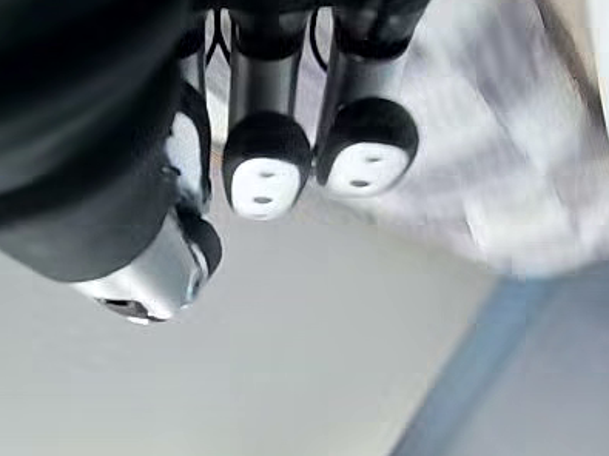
> Please compute the straight-line distance between the spot at pixel (178, 452) and the spot at pixel (330, 365).
[a] 7.0 in [b] 16.6 in [c] 10.8 in [d] 4.6 in
b
> How far is the spot at pixel (228, 159) from me, looking through this camera?
[a] 17.4 in [b] 11.3 in [c] 4.7 in [d] 7.3 in
c
> How far away does the spot at pixel (178, 452) sit from the point where this was shot?
[a] 37.1 in [b] 20.9 in [c] 116.9 in [d] 65.8 in
a
> In this picture, how far from the camera is the spot at pixel (364, 70)?
[a] 4.6 in [b] 2.7 in [c] 7.7 in
a
> the depth at the spot at pixel (224, 350)?
[a] 19.1 in [b] 27.3 in [c] 38.9 in
c
> Which object lies further away from the lens, the spot at pixel (310, 315) or the spot at pixel (116, 425)?
[a] the spot at pixel (116, 425) [b] the spot at pixel (310, 315)
b
